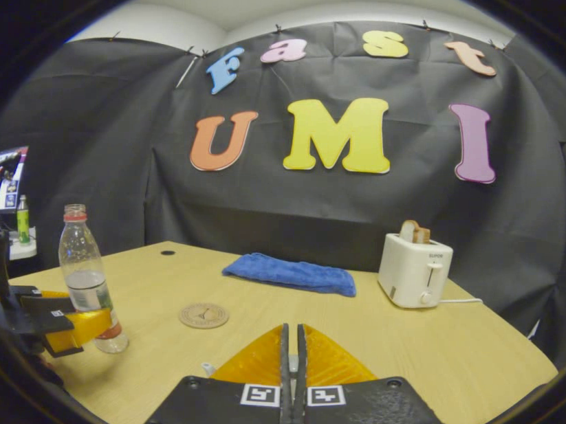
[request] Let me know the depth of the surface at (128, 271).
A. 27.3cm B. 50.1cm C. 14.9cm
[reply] B
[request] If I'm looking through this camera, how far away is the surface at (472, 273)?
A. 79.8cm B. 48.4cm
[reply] B
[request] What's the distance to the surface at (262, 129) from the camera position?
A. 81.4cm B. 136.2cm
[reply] A
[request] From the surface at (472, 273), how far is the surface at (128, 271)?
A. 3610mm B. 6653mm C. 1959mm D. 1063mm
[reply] D
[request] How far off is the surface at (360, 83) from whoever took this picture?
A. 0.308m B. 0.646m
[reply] B
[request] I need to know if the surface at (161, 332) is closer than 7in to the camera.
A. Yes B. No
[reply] B
